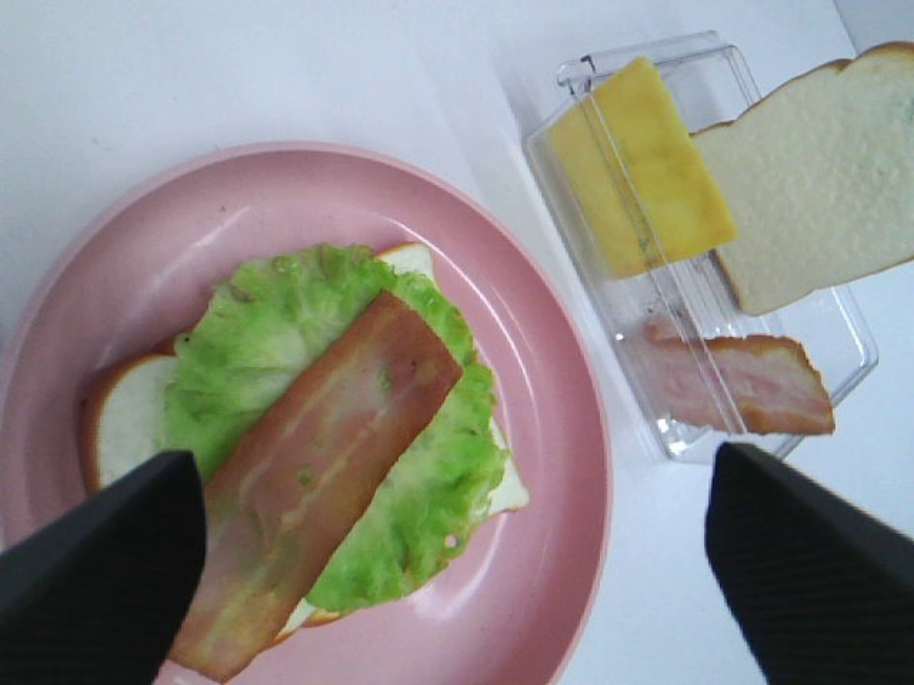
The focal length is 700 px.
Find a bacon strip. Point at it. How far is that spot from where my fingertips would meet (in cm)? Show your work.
Where the fingertips would meet: at (453, 496), depth ≈ 12.1 cm
Bacon strip: at (322, 464), depth ≈ 21.3 cm
Forward = object depth - fingertip depth = 21.3 - 12.1 = 9.2 cm
Right of the fingertips ≈ -4.0 cm
Down from the fingertips ≈ 1.4 cm
Distance = √(forward² + right² + down²) = √(9.2² + (-4.0)² + 1.4²) = 10.1 cm
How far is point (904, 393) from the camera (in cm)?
49.0
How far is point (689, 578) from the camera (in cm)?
33.4
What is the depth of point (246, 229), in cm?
24.3
